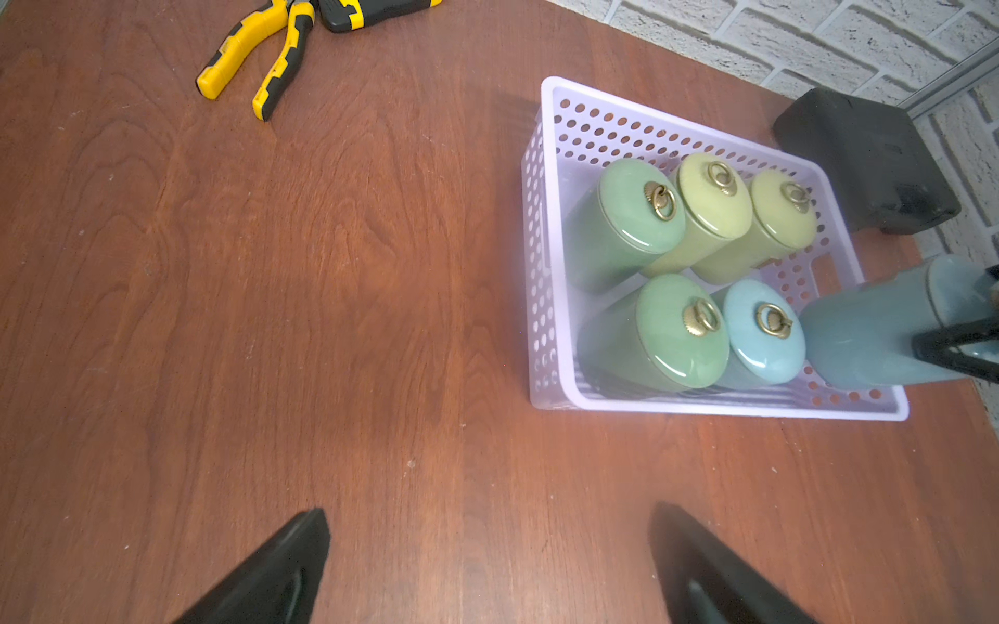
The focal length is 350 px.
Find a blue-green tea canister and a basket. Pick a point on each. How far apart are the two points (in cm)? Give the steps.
Blue-green tea canister: at (761, 319), depth ≈ 26.0 cm
Basket: at (594, 128), depth ≈ 34.1 cm
Difference in the image plane ≈ 20.1 cm
Depth difference = 34.1 - 26.0 = 8.1 cm
Distance = √(difference in the image plane² + depth difference²) = √(20.1² + 8.1²) = 21.7 cm
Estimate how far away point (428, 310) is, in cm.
28.4
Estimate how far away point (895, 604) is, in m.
0.339
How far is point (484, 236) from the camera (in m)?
0.320
